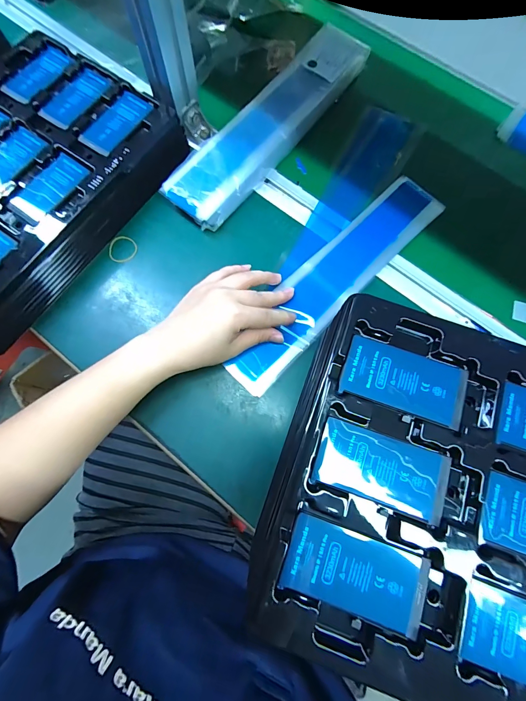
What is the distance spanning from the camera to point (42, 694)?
140mm

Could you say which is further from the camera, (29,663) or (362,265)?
(362,265)

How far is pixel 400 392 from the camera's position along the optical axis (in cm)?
22.2

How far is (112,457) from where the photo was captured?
42.1 centimetres

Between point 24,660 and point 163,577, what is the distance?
0.318ft

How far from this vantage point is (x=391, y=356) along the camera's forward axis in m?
0.229

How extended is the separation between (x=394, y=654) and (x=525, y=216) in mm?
458

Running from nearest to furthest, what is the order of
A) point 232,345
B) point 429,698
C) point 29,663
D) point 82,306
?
point 29,663, point 429,698, point 232,345, point 82,306

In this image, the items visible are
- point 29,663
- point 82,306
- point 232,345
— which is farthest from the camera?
point 82,306

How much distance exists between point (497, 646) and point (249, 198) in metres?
0.443

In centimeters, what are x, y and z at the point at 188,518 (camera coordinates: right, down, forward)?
(-9.8, 22.0, 41.6)

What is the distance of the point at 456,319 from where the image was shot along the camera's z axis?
37.2 centimetres

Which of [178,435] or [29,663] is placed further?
[178,435]

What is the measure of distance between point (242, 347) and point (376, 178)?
282 millimetres

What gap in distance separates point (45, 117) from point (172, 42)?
0.546 feet

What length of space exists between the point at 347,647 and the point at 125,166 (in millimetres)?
455

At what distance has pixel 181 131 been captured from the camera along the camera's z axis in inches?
14.97

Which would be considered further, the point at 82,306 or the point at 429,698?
the point at 82,306

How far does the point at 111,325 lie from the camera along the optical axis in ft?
1.172

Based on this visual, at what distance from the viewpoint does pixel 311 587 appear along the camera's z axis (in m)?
0.192

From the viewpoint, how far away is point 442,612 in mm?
190

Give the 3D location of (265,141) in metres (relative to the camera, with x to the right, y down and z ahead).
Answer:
(0.002, -0.252, 0.383)

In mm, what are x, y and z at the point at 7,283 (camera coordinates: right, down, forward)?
(-252, -66, 313)
